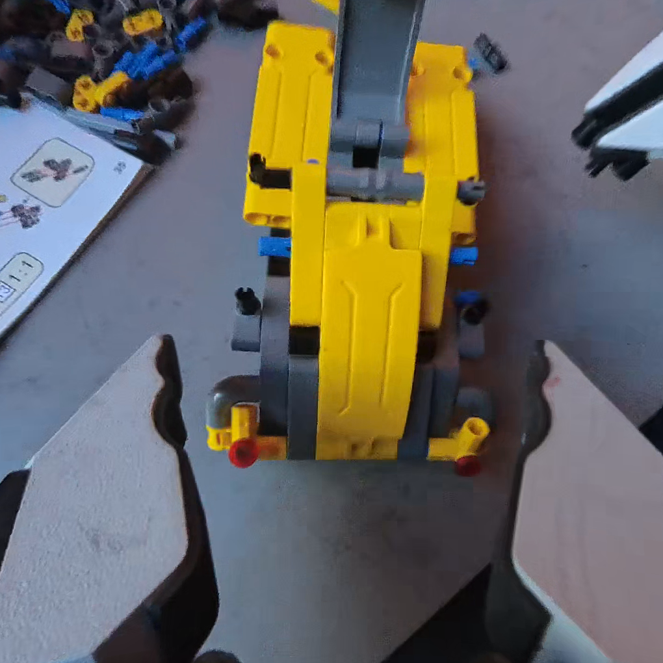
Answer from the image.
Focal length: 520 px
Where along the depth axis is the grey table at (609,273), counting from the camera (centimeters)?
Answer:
20cm, roughly.
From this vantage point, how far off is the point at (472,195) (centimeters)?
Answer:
The camera is 15cm from the point at (472,195).
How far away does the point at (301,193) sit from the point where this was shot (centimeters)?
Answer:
13cm or so.
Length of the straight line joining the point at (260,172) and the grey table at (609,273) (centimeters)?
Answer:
I get 13cm.
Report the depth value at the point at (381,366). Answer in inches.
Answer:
Maybe 5in.
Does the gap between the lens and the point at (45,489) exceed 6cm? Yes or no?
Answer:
Yes
